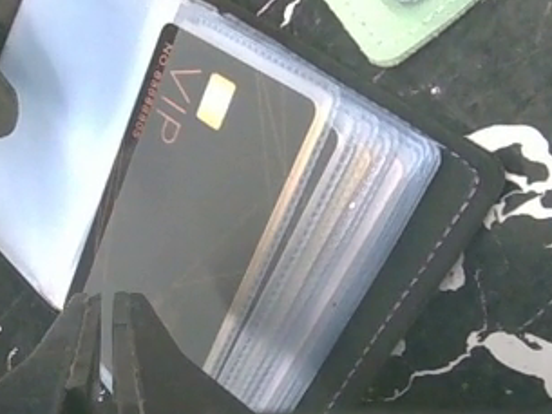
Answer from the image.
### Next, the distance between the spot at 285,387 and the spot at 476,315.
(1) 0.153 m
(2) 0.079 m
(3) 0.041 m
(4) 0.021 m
3

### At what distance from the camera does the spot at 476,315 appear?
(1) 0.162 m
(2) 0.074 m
1

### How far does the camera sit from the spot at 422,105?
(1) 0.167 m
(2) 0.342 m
1

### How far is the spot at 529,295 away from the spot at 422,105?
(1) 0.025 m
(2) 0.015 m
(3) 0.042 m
3

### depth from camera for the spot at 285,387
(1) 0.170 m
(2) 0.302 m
1

